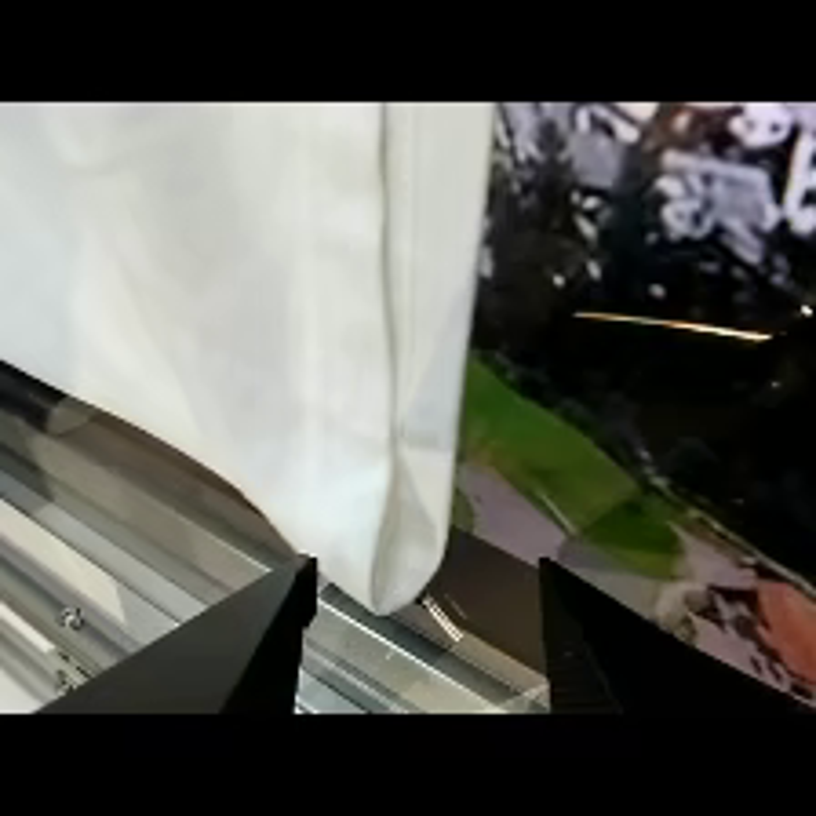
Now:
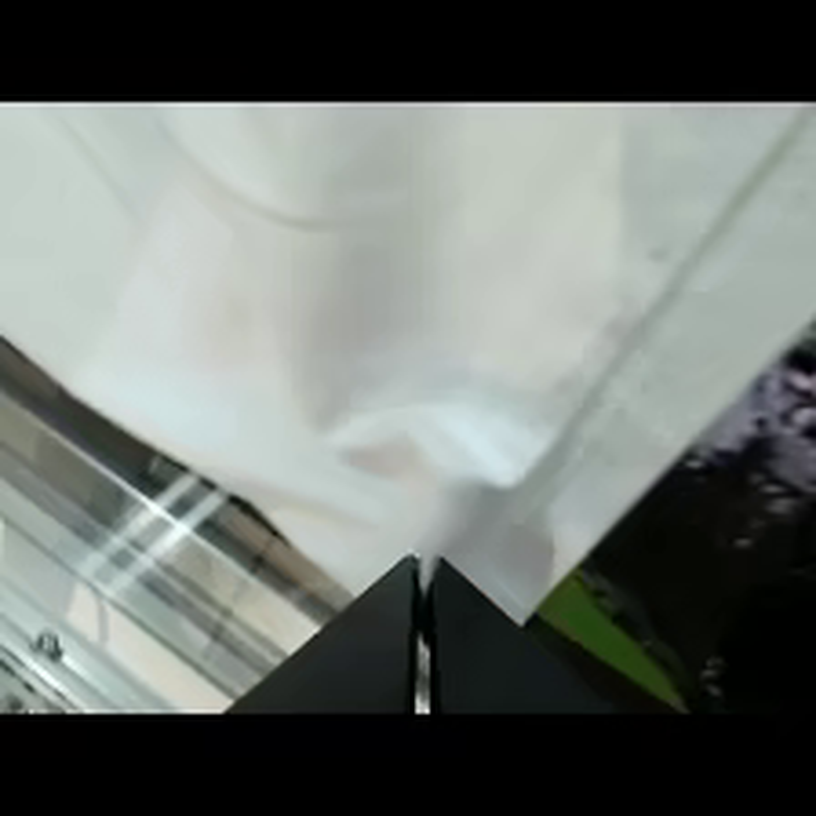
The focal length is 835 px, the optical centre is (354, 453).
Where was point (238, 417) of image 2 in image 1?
[187, 382]
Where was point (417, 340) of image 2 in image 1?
[269, 238]
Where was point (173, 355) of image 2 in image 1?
[128, 338]
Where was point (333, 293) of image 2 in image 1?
[196, 216]
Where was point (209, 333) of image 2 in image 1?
[141, 303]
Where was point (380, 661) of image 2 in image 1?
on the gripper
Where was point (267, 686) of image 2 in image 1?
on the gripper
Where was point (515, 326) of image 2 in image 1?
[325, 183]
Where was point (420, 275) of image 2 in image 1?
[243, 164]
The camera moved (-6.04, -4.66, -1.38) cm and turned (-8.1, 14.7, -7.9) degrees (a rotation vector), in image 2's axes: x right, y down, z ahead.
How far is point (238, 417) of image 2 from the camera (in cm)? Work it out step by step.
Match in image 1: (187, 382)
Lens distortion: small
With the camera's turn undone = (187, 382) rotated by (8.1, -14.7, 7.9) degrees = (-39, 207)
Shift in x = -39 − 238 = -277 px
Pixels from centre = -39 − 354 = -393 px
Depth = (focal length × move right − pixels from centre × move ahead) / shift = (835 × (-6.04) − (-393) × (-1.38)) / (-277) = (-5043.4 − 542.34) / (-277) = -5585.74 / (-277) = 20.2 cm
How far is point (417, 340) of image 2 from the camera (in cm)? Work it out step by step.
Match in image 1: (269, 238)
Lens distortion: small
With the camera's turn undone = (269, 238) rotated by (8.1, -14.7, 7.9) degrees = (75, 62)
Shift in x = 75 − 417 = -342 px
Pixels from centre = 75 − 354 = -279 px
Depth = (focal length × move right − pixels from centre × move ahead) / shift = (835 × (-6.04) − (-279) × (-1.38)) / (-342) = (-5043.4 − 385.02) / (-342) = -5428.42 / (-342) = 15.9 cm
